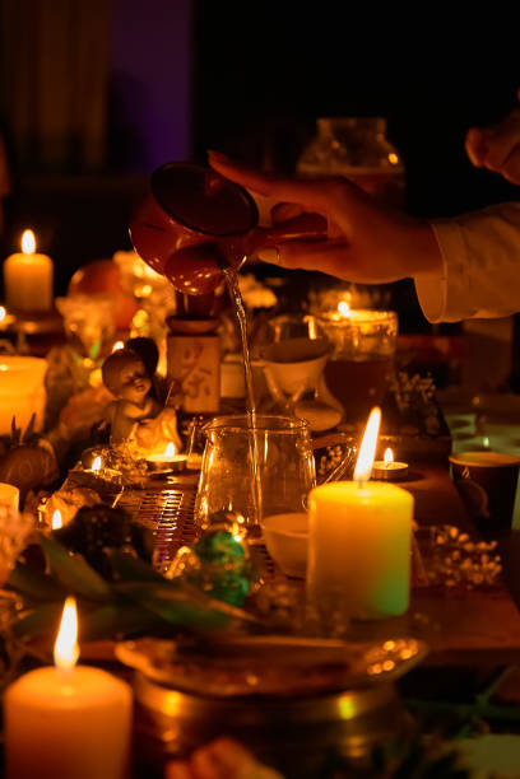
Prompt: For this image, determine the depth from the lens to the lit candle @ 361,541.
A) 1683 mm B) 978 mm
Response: B

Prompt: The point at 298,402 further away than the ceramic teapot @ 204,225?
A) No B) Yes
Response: B

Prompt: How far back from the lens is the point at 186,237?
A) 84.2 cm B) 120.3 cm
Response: B

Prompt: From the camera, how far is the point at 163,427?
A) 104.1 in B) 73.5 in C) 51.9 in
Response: C

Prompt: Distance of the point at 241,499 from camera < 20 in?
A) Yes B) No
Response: B

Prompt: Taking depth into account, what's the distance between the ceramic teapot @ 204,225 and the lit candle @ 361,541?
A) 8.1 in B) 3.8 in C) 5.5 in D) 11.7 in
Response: D

